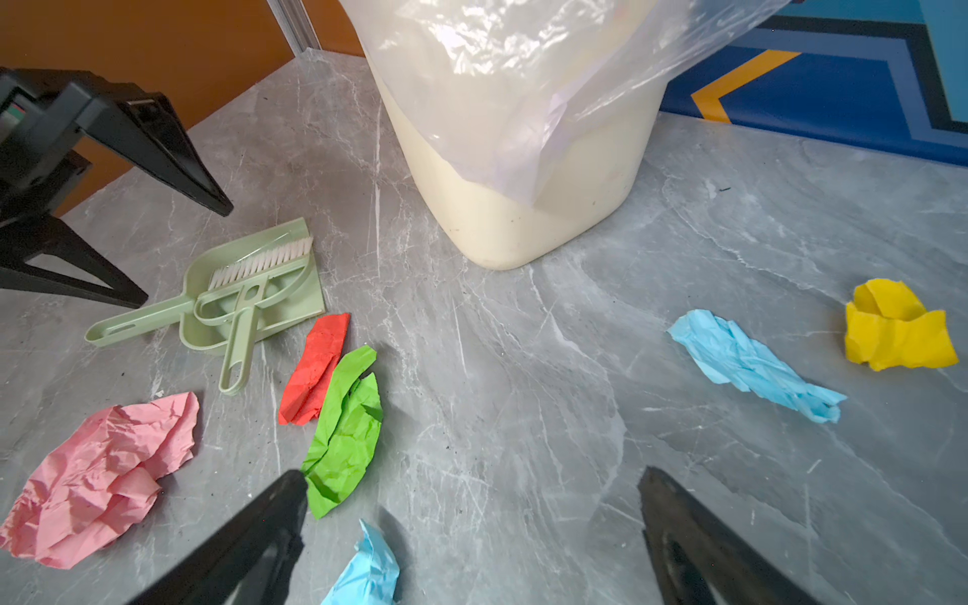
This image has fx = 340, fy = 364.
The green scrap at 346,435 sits 16.5 cm from the gripper's fingertips.
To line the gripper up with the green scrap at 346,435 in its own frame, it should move 8.3 cm left and 9.7 cm down.
